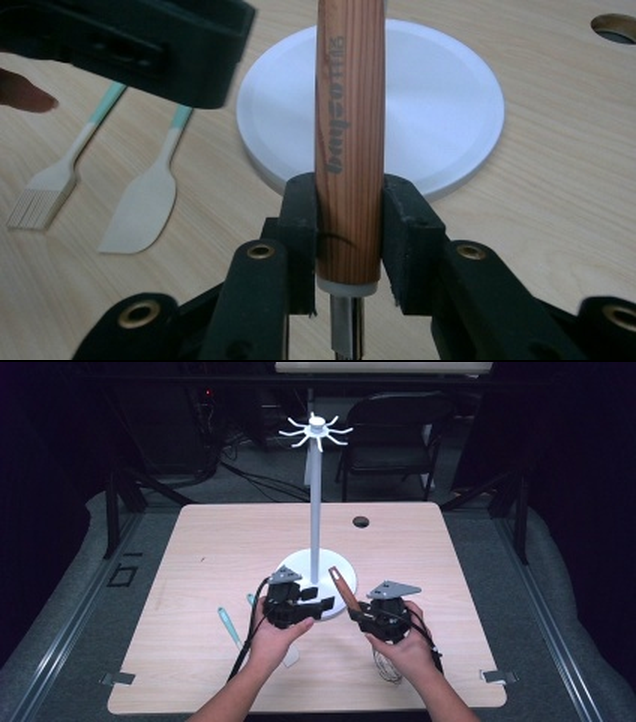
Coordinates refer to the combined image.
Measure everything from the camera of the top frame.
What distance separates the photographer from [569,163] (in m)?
0.22

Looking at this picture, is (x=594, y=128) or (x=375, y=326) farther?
(x=594, y=128)

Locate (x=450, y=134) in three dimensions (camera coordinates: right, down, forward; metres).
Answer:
(0.095, -0.032, 0.232)

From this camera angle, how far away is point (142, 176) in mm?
245

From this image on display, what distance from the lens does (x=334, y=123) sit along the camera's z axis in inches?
3.26

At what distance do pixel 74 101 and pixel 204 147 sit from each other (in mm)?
153

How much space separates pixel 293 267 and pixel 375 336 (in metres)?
0.12

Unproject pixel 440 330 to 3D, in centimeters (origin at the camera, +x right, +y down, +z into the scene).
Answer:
(2.6, 3.2, 7.0)

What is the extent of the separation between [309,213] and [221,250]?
0.485ft

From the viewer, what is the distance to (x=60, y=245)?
0.714ft

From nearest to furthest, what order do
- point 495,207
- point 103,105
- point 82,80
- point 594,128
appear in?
point 495,207 → point 594,128 → point 103,105 → point 82,80

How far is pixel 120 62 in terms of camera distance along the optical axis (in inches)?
3.47

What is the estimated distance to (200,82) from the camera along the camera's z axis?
0.09 meters

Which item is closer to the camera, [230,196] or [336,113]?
[336,113]

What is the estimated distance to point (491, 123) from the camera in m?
0.23

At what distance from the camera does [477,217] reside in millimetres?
207

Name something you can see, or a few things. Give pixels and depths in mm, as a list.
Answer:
- spatula [144, 203]: 231 mm
- wooden handle [348, 126]: 82 mm
- brush [49, 186]: 238 mm

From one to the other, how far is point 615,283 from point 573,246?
0.03 m
